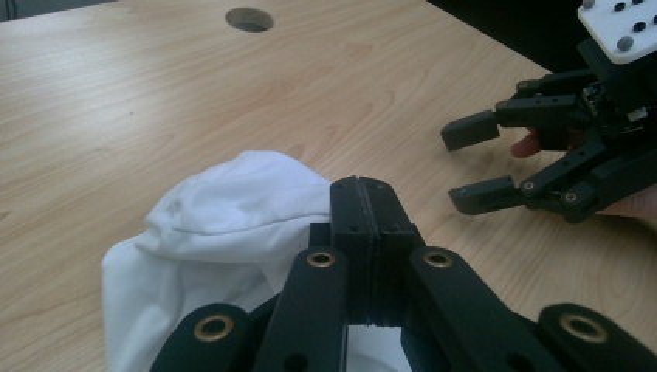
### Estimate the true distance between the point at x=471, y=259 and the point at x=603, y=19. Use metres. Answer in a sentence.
The actual distance between the point at x=471, y=259 and the point at x=603, y=19 is close to 0.15 meters.

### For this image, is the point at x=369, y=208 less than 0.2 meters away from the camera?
Yes

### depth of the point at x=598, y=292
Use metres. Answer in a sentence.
Relative to the camera, the point at x=598, y=292 sits at a depth of 0.22 meters.

